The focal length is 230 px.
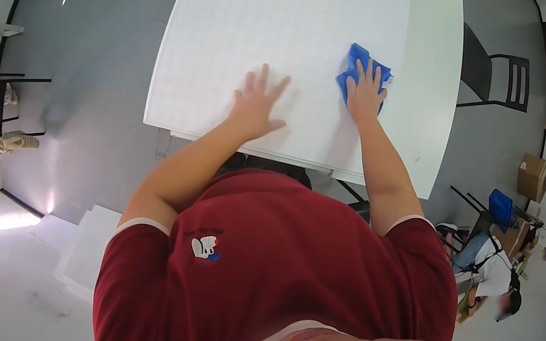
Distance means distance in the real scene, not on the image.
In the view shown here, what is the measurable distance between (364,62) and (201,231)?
0.484 m

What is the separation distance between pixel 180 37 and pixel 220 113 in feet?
0.660

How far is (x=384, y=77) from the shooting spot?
1.514ft

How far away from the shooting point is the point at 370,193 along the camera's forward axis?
1.263 ft

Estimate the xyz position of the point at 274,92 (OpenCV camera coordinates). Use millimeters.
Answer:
(3, -145, 407)

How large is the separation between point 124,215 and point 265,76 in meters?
0.346

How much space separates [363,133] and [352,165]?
0.394 feet

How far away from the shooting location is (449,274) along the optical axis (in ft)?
0.562

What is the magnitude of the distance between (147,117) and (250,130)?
0.832ft

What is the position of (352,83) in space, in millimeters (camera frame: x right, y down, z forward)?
(177, -188, 454)

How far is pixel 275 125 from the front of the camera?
43.7 cm

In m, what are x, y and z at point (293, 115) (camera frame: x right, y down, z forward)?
(0.046, -0.122, 0.500)

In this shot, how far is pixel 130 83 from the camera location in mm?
913

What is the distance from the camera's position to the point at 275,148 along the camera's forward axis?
20.43 inches

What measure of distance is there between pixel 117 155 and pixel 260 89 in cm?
105.7

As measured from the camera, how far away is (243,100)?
1.333 ft

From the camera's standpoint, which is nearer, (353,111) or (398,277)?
(398,277)

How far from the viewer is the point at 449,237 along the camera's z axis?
1459mm

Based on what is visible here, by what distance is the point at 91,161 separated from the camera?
3.303 feet
